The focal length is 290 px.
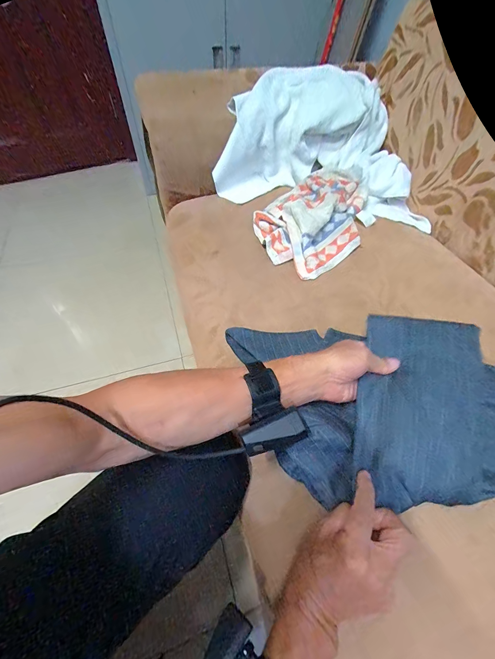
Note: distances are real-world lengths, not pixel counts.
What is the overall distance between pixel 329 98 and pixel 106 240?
2.862 feet

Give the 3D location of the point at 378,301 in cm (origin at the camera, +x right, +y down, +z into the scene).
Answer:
(25.1, -5.3, 54.6)

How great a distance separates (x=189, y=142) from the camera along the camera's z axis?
0.812 metres

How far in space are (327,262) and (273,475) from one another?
16.50 inches

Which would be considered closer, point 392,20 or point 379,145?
point 379,145

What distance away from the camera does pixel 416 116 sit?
0.747 m

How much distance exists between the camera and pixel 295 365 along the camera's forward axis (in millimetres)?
344

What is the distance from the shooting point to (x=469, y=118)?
62.4 cm

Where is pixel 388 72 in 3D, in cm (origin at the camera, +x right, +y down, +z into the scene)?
(38.8, -70.7, 78.3)

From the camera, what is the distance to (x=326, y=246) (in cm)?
62.9

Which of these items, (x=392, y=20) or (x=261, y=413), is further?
(x=392, y=20)

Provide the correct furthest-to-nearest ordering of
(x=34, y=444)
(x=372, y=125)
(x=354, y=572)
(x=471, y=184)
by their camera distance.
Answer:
(x=372, y=125)
(x=471, y=184)
(x=354, y=572)
(x=34, y=444)

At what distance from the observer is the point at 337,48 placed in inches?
40.53

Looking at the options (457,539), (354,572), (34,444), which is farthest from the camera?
(457,539)

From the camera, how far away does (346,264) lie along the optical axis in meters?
0.606

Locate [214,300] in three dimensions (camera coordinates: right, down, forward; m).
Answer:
(-0.069, -0.059, 0.591)

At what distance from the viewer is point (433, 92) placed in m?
0.693

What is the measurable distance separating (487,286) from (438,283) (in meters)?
0.091

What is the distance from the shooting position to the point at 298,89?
75.3 cm

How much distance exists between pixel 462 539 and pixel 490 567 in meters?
0.031

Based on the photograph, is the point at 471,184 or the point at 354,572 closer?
the point at 354,572

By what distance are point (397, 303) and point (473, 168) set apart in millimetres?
385

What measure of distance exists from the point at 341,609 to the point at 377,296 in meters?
0.466
